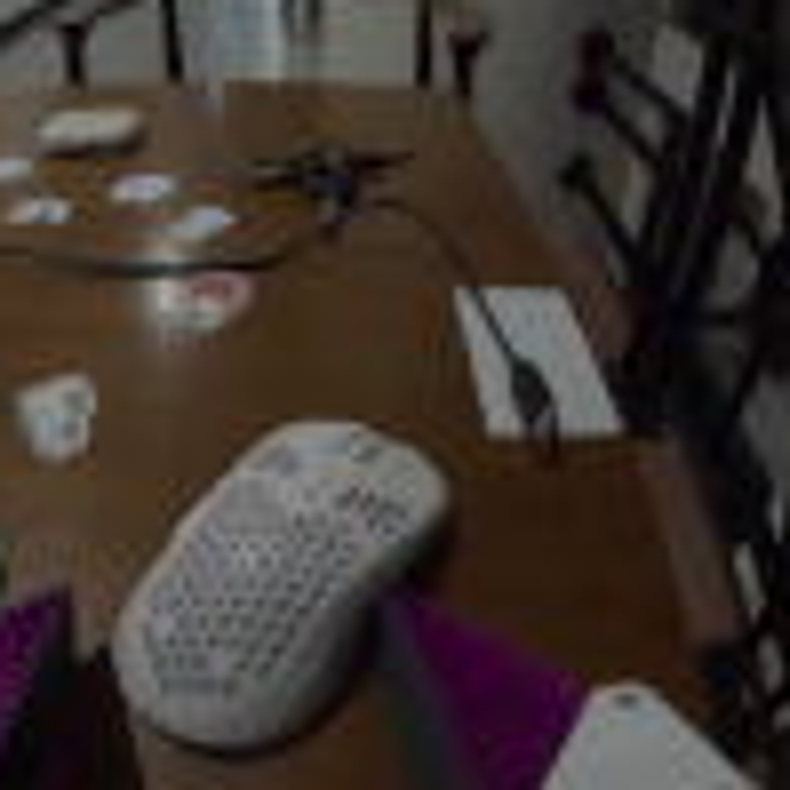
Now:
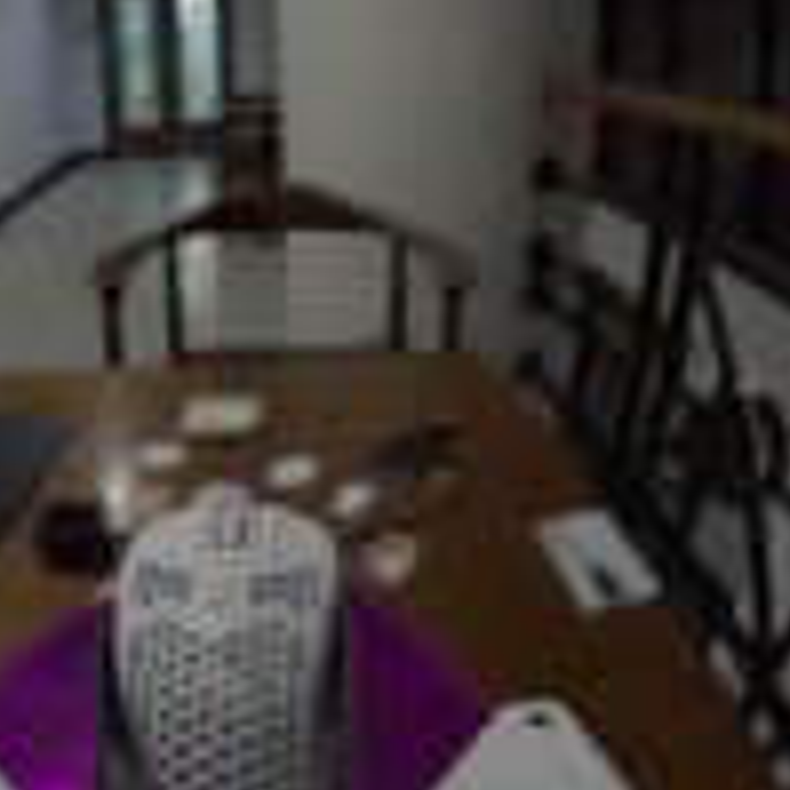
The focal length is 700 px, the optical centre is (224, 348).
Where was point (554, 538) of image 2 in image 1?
[474, 316]
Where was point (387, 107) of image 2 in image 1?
out of view
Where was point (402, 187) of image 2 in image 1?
out of view
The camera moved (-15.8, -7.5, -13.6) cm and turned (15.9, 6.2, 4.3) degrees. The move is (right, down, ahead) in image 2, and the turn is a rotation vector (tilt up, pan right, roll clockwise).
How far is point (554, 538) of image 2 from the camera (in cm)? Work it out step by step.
Same point in image 1: (474, 316)
Lens distortion: too large to triangulate
Estimated depth ≈ 46.1 cm
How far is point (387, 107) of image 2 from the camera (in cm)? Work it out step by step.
Same point in image 1: out of view, so can't triangulate
Estimated depth ≈ 149.7 cm
